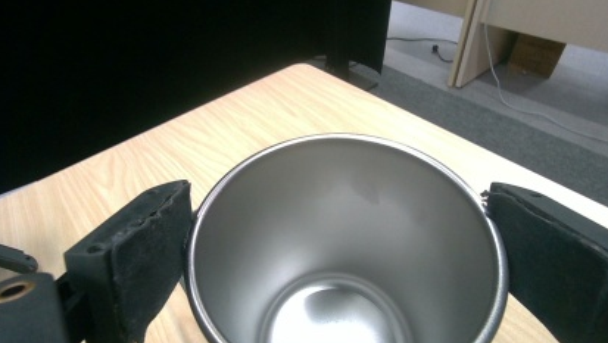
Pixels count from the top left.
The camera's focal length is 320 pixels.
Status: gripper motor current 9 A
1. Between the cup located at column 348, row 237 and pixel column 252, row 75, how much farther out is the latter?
About 90.6 centimeters
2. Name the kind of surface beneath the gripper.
It is a light wood-grain tabletop.
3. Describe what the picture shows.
A shiny round steel cup sits between the black jaws of a gripper above a light wooden table, with a grey carpeted floor and a cable in the background.
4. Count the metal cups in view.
There is one metal cup in view.
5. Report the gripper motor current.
The gripper motor current is 9 A.
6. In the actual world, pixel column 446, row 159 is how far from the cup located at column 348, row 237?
About 28.3 centimeters
